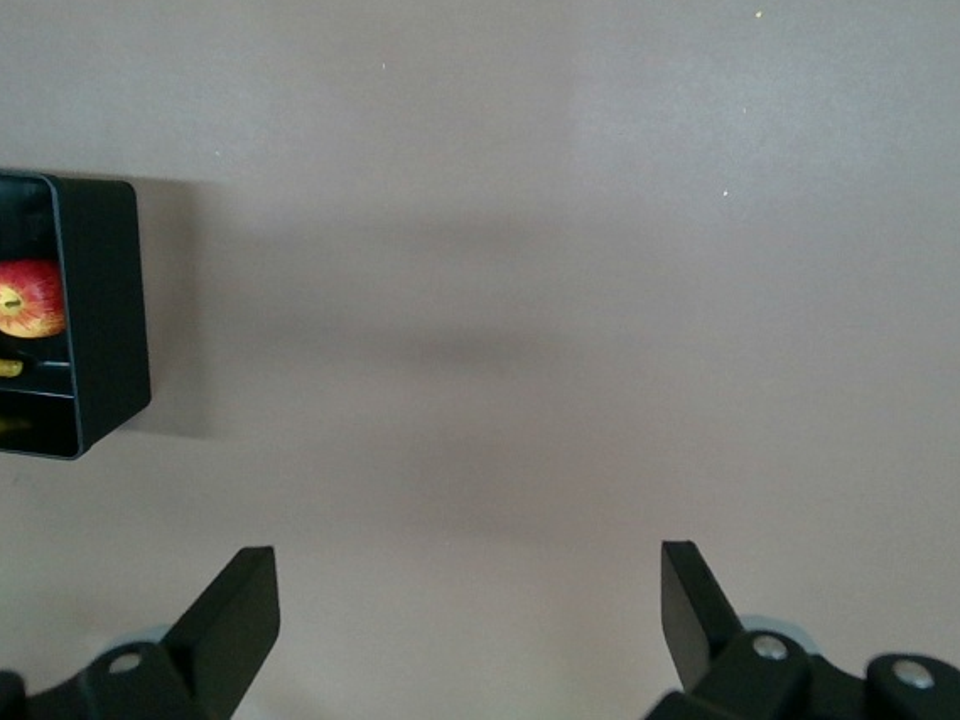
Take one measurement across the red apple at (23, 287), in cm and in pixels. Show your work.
Physical span ≈ 6.9 cm
Endpoints: (23, 260), (23, 338)
Apparent span = 338 - 260 = 78 px
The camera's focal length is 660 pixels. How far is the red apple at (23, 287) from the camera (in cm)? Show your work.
Distance = focal length · physical span / apparent span = 660 · 6.9 / 78 = 58.4 cm
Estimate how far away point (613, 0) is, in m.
0.505
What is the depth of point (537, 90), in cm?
52.9
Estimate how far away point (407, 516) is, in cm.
63.6
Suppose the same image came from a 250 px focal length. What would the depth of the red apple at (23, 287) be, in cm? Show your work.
Distance = focal length · physical span / apparent span = 250 · 6.9 / 78 = 22.1 cm
